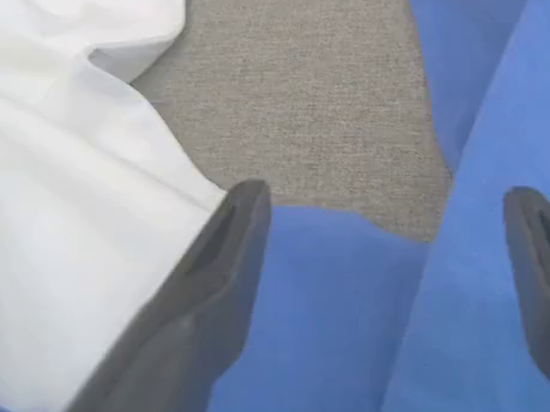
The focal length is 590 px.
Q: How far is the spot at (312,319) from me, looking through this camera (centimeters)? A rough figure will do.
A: approx. 18 centimeters
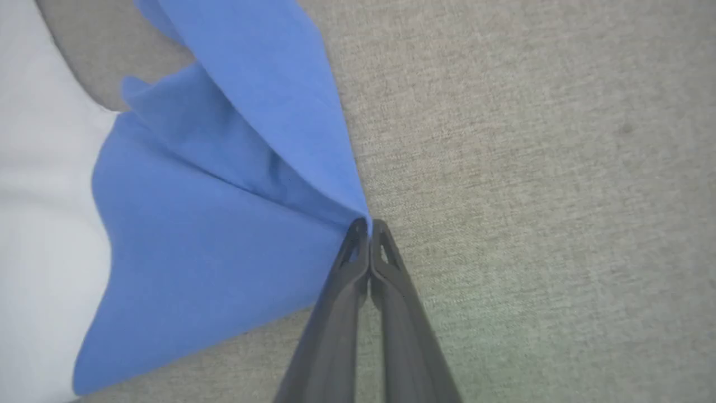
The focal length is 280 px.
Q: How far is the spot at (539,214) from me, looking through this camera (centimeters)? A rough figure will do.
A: approx. 10 centimeters
